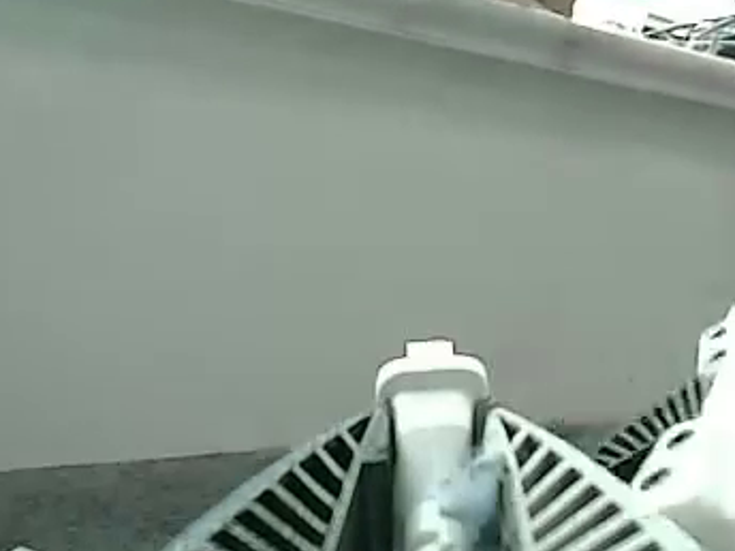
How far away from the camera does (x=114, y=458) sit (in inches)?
19.88

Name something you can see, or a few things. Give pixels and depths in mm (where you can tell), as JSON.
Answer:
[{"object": "pale wall", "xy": [101, 197], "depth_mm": 465}, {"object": "white two-prong plug", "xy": [426, 419]}]

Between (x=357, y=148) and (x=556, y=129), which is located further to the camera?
(x=556, y=129)

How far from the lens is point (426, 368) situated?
139mm

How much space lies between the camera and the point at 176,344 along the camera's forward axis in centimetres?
50.6

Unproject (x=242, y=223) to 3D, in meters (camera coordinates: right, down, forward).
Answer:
(-0.064, -0.027, 0.504)

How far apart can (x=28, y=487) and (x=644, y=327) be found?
1.409 feet

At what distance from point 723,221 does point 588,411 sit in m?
0.173

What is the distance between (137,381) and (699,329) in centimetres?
42.7

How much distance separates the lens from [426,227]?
0.562m

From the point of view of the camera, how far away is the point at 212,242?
0.499 meters

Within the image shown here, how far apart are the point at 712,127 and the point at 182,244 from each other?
0.381m

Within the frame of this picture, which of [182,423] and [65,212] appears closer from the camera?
[65,212]

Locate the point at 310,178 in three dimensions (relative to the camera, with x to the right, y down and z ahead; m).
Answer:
(-0.030, -0.051, 0.515)

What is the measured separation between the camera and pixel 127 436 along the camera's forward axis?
0.507m

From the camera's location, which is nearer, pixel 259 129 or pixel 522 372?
pixel 259 129

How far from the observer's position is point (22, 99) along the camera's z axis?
43.5 cm

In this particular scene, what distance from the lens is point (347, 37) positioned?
50.1 cm
